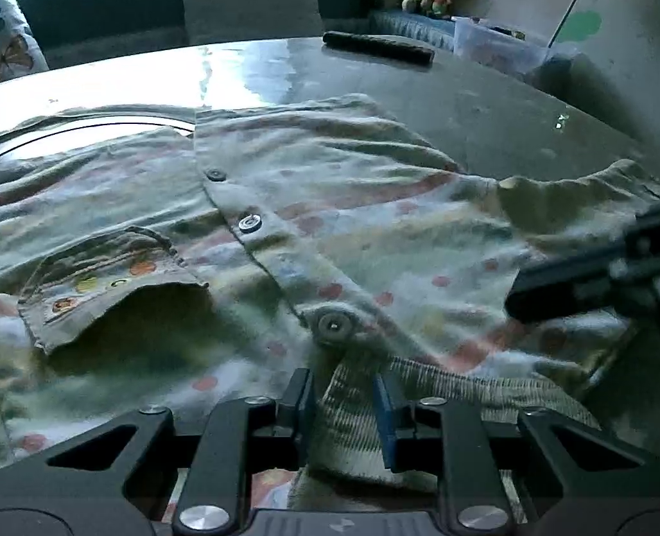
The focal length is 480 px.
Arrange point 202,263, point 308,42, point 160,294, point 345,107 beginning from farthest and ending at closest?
point 308,42 > point 345,107 > point 202,263 > point 160,294

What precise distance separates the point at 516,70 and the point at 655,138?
55.1cm

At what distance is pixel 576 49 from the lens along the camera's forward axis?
1.47m

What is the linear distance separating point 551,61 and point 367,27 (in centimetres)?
100.5

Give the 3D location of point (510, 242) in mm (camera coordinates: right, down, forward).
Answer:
(104, -14, 262)

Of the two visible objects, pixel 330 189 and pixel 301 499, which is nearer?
pixel 301 499

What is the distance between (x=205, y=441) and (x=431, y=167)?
274mm

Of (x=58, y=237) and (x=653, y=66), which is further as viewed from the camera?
(x=653, y=66)

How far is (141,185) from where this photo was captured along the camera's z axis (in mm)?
291

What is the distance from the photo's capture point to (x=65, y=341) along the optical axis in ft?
0.56

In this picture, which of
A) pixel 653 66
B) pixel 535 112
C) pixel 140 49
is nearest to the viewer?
pixel 535 112

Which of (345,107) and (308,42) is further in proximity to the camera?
(308,42)

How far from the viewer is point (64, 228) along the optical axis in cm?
24.6

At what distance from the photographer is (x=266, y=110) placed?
0.40 m

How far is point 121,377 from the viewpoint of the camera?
16.7cm

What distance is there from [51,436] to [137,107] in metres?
0.34

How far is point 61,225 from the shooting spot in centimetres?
24.8

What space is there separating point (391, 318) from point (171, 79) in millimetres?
413

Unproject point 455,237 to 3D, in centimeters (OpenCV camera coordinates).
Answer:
(7.0, -1.7, 26.2)

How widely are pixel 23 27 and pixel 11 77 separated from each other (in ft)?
0.71

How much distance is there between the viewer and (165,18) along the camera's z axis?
164.5 centimetres

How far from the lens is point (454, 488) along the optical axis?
67 millimetres

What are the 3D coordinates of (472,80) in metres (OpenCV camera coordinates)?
(0.193, -0.256, 0.598)
